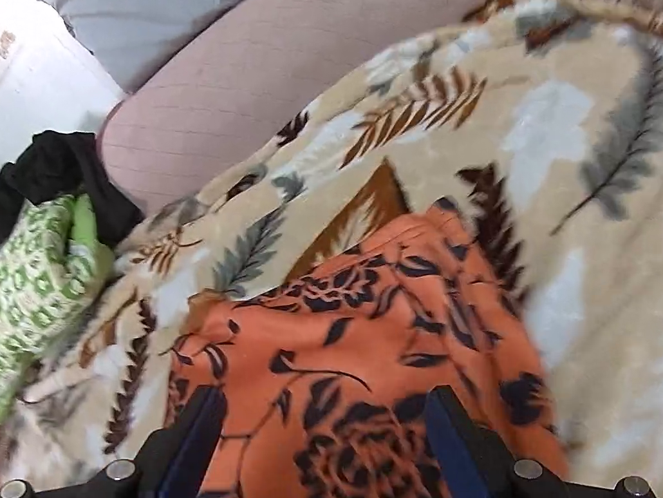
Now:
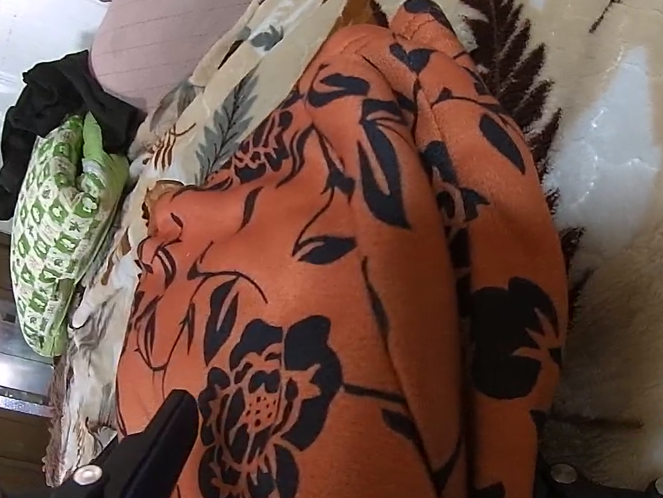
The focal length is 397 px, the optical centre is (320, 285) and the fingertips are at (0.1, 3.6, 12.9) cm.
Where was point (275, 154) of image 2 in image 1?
[356, 296]
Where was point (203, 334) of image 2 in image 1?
[303, 413]
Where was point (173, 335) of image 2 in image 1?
[260, 412]
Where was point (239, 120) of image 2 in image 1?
[262, 251]
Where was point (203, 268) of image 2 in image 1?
[296, 366]
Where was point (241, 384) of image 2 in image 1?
[349, 442]
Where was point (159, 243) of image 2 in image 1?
[208, 342]
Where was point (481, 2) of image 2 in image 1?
[485, 203]
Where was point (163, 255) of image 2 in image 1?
[213, 351]
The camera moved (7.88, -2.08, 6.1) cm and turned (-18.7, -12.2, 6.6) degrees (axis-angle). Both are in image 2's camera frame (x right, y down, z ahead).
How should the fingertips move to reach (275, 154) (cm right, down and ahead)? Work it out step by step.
Match in image 1: (356, 296)
Lens distortion: small
Corrected for the turn = (356, 296) rotated by (18.7, 12.2, -6.6) degrees = (442, 150)
Disparity in x = 442 − 275 = 167 px
Pixels from centre = 442 − 320 = 122 px
Depth = (focal length × move right − pixels from centre × move ahead) / disparity = (397 × 7.88 − 122 × 6.1) / 167 = (3128.36 − 744.2) / 167 = 2384.16 / 167 = 14.3 cm
Right of the camera ≈ -1.7 cm
Down from the camera ≈ -4.9 cm
From the fingertips = (right, down, depth) − fingertips = (-1.7, -4.9, 14.3) − (0.1, 3.6, 12.9) = (-1.8, -8.5, 1.4) cm
Between the fingers? no
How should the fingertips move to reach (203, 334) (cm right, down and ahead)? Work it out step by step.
Match in image 1: (303, 413)
Lens distortion: small
Corrected for the turn = (303, 413) rotated by (18.7, 12.2, -6.6) degrees = (395, 276)
Disparity in x = 395 − 203 = 192 px
Pixels from centre = 395 − 320 = 75 px
Depth = (focal length × move right − pixels from centre × move ahead) / disparity = (397 × 7.88 − 75 × 6.1) / 192 = (3128.36 − 457.5) / 192 = 2670.86 / 192 = 13.9 cm
Right of the camera = (x − centre x) × depth / focal length = (203 − 320) × 13.9 / 397 = -4.1 cm
Down from the camera = (y − centre y) × depth / focal length = (334 − 285) × 13.9 / 397 = 1.7 cm
From the fingertips = (right, down, depth) − fingertips = (-4.1, 1.7, 13.9) − (0.1, 3.6, 12.9) = (-4.2, -1.9, 1.0) cm
Between the fingers? maybe
